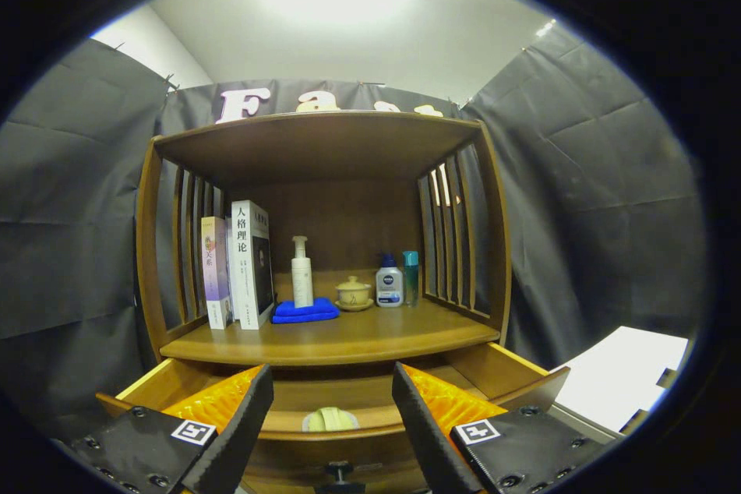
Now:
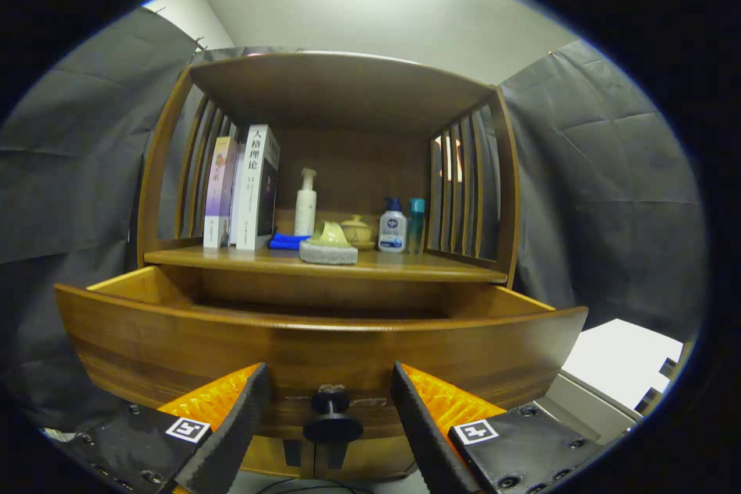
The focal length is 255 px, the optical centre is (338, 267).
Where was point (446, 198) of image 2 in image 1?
[438, 240]
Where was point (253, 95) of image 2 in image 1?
[229, 161]
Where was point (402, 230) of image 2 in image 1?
[398, 285]
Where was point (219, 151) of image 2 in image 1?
[206, 232]
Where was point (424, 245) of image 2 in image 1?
[422, 291]
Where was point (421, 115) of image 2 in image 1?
[406, 161]
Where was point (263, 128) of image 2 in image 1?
[246, 204]
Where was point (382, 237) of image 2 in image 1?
[379, 293]
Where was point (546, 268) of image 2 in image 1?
[548, 281]
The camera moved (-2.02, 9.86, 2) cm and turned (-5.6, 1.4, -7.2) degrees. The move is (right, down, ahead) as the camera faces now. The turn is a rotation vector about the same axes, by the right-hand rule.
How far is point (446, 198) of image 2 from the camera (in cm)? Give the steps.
In image 1: (438, 240)
Lens distortion: too large to triangulate
Depth by eye ≈ 53.3 cm
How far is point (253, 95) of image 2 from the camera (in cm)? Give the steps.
In image 1: (229, 161)
Lens distortion: too large to triangulate
Depth by eye ≈ 39.6 cm
